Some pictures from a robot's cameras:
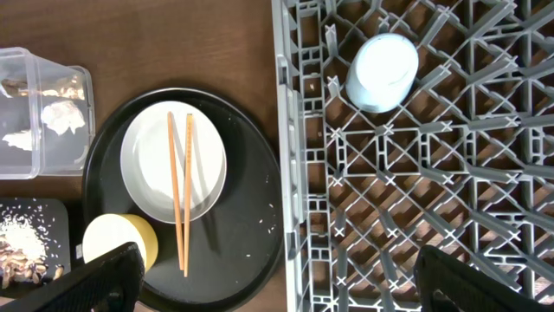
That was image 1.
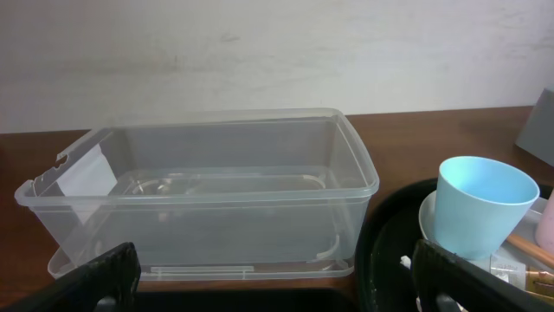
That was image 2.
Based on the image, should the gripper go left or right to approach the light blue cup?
right
